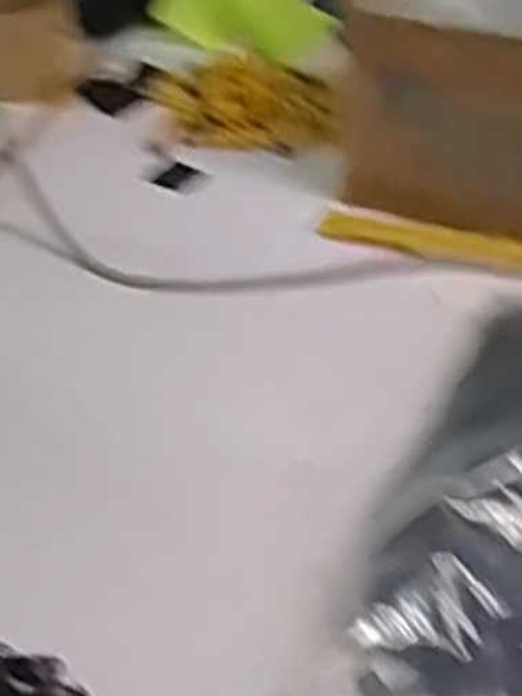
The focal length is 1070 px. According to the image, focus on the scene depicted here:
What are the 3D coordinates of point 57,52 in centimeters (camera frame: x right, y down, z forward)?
(-16.5, -23.7, 87.0)

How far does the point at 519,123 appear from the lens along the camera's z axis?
0.693 m

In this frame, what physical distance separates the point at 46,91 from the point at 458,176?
348 millimetres

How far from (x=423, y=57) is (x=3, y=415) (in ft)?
1.149

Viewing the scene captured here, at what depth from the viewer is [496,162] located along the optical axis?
715 millimetres

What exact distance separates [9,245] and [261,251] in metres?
0.175

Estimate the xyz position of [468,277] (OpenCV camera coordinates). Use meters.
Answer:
(0.137, -0.046, 0.726)

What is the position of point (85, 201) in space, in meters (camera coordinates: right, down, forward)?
(-0.133, -0.110, 0.807)

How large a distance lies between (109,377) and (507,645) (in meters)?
0.309

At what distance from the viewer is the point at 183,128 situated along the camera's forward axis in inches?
33.63

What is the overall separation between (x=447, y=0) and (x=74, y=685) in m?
0.484

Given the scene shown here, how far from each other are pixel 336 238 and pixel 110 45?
0.331 metres

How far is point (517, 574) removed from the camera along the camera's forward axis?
46.1cm

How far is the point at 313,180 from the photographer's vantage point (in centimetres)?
79.1

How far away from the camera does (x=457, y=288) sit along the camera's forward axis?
72.0 cm

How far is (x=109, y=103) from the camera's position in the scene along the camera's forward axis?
35.29 inches

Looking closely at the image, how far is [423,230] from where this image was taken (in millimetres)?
757

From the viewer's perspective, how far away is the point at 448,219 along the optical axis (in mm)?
757
